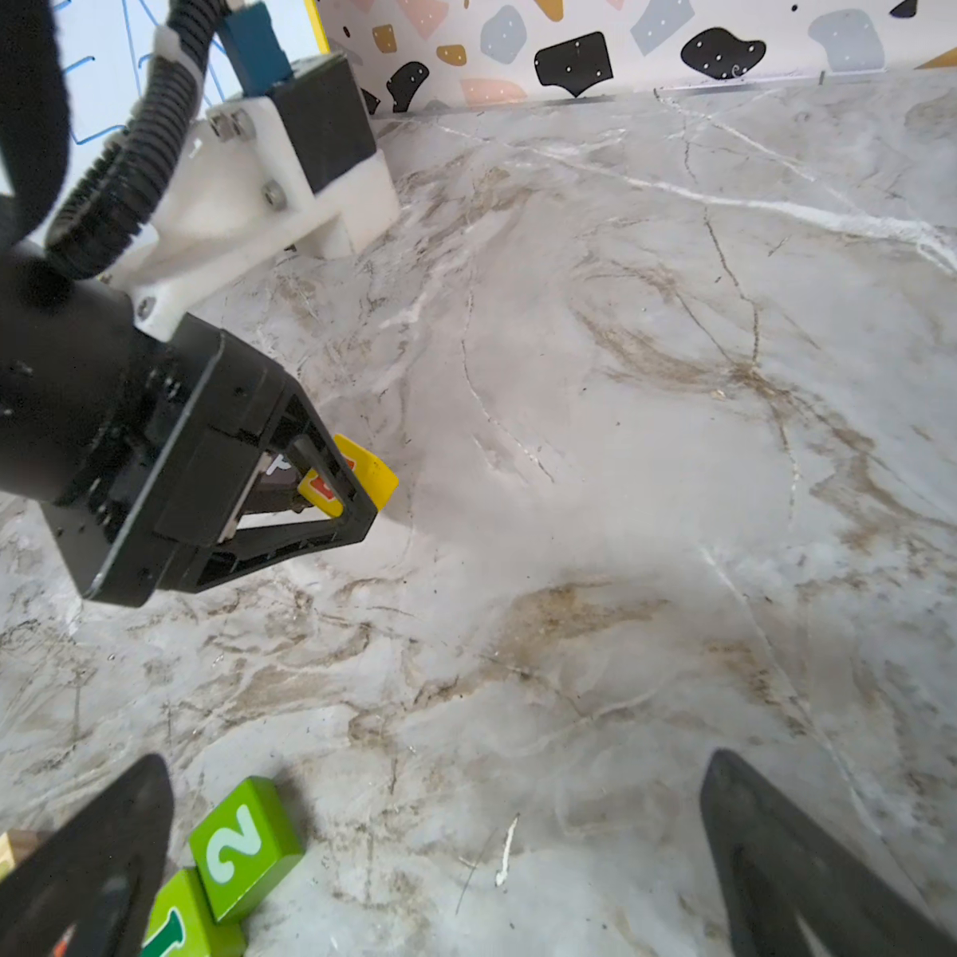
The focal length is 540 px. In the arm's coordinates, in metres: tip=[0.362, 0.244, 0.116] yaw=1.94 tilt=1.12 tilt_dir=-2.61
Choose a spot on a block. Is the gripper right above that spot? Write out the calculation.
Block: pixel (245, 842)
Where the gripper would land: (539, 831)
Error right in the picture ≈ -0.100 m
Error up in the picture ≈ -0.003 m
Picture right, in the arm's axes = (cos(yaw), sin(yaw)) = (cos(1.94), sin(1.94)) = (-0.361, 0.933)
Picture up, in the arm's axes = (-sin(yaw), cos(yaw)) = (-0.933, -0.361)
Move = error right × picture right + error up × picture up = -0.100 × (-0.361, 0.933) + (-0.003) × (-0.933, -0.361) = (0.039, -0.092) m
New position = tip + move = (0.362, 0.244) + (0.039, -0.092) = (0.401, 0.152) m
Length of the move = √(0.039² + (-0.092)²) = 0.100 m
Lined up (within 0.02 m)? 0.100 ≥ 0.02, so no
